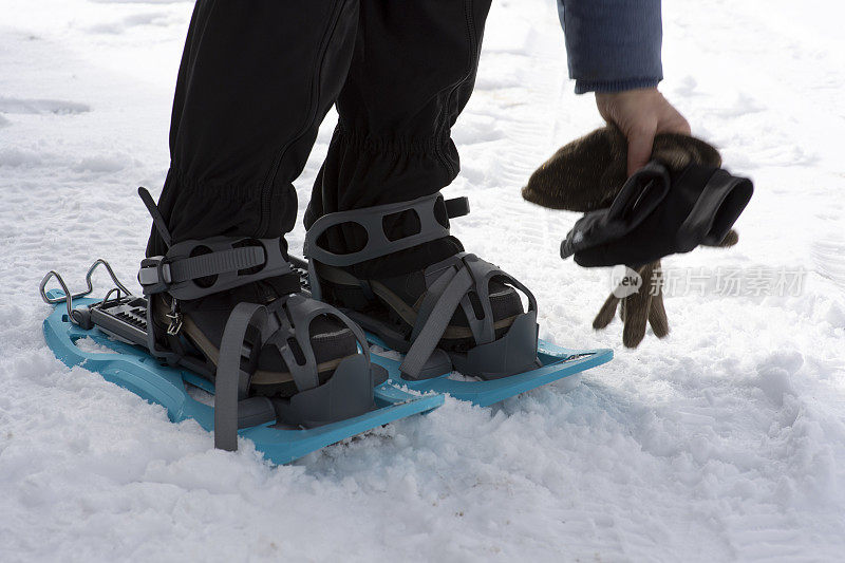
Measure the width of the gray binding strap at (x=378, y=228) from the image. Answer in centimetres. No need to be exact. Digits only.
5
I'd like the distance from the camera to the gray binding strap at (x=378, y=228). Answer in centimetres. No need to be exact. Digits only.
124
